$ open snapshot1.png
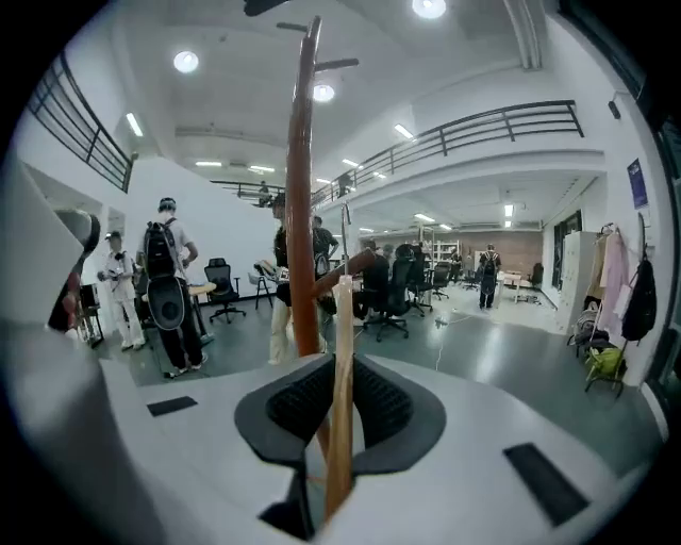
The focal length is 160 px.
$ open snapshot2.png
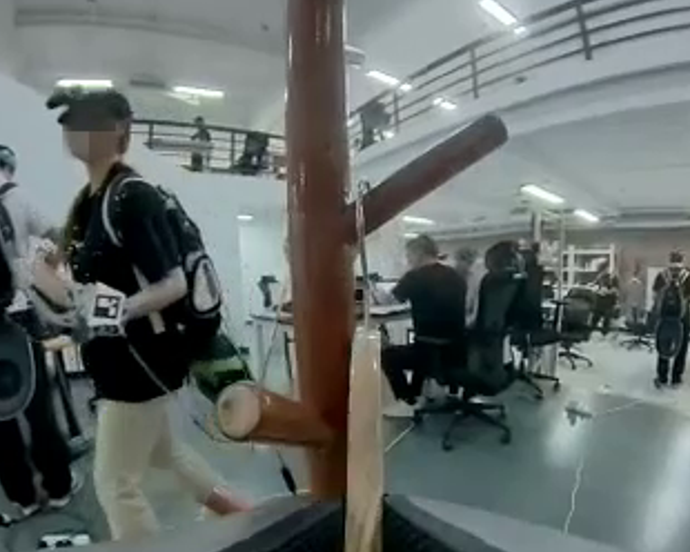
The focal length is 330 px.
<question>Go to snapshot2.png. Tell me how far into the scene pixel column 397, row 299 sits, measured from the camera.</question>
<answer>approx. 2.24 meters</answer>
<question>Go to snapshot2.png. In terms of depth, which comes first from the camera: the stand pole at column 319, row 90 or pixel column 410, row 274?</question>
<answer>the stand pole at column 319, row 90</answer>
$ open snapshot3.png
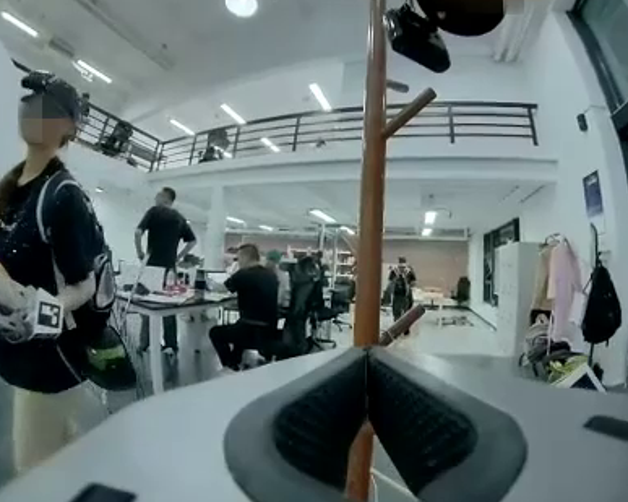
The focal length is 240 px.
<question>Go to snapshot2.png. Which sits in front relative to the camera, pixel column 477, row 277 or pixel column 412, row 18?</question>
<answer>pixel column 477, row 277</answer>
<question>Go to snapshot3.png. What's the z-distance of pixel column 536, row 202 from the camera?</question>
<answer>approx. 3.02 meters</answer>
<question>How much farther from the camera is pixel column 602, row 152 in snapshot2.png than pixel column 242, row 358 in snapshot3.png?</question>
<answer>0.69 meters</answer>
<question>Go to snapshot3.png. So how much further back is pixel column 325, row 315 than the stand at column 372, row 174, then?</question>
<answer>approx. 2.96 meters</answer>
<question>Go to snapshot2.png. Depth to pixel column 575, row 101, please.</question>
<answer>approx. 2.63 meters</answer>
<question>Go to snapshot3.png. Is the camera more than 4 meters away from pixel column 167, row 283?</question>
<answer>no</answer>
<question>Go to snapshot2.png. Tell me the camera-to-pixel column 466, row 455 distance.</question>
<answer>approx. 1.82 meters</answer>
